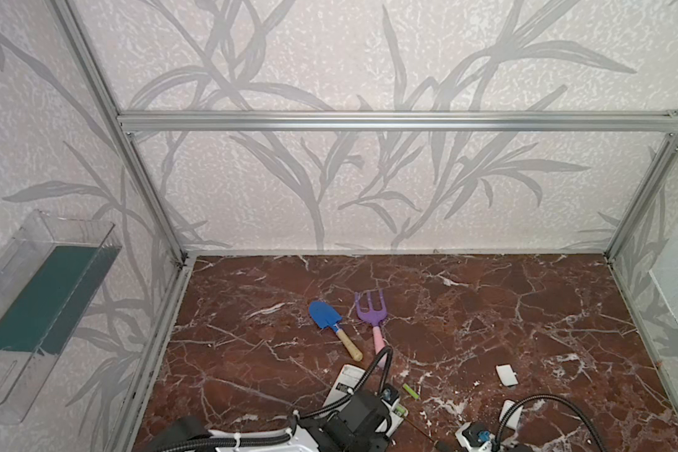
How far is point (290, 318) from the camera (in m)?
1.11
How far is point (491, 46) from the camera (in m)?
0.88
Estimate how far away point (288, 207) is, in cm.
117.7
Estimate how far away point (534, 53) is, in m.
0.89
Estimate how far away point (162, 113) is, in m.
0.96
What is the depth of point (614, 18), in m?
0.85
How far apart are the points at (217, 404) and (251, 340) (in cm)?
16.7
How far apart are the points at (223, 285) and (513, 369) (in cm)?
74.7
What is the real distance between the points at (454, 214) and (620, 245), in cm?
46.4
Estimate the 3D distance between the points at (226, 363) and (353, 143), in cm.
58.0
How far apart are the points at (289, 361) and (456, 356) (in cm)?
38.0
